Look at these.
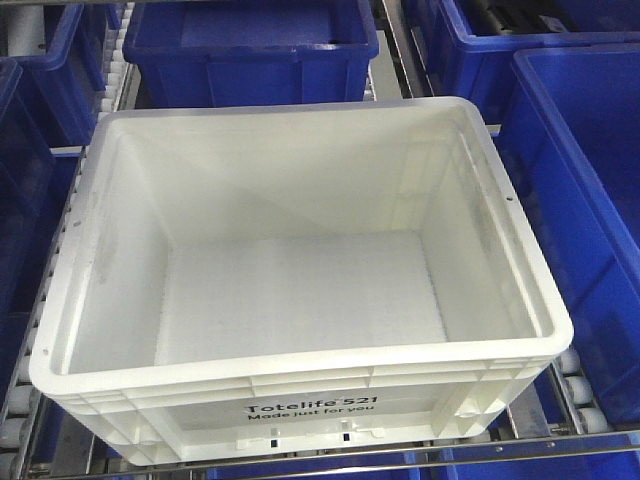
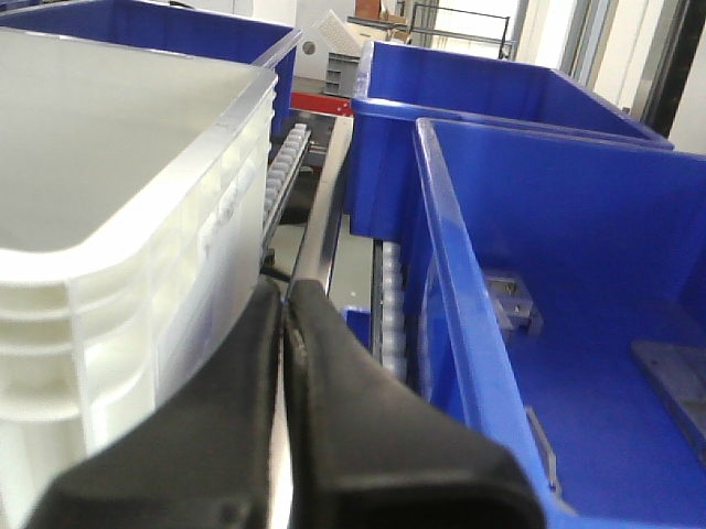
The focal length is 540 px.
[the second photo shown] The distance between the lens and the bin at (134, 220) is 16.1 cm.
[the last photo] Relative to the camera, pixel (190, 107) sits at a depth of 41.1 cm.
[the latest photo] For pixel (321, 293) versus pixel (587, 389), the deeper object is pixel (587, 389).
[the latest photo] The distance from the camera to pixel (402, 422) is 6.7 cm.
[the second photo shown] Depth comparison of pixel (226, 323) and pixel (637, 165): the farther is pixel (637, 165).
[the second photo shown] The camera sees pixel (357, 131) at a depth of 59.8 cm.
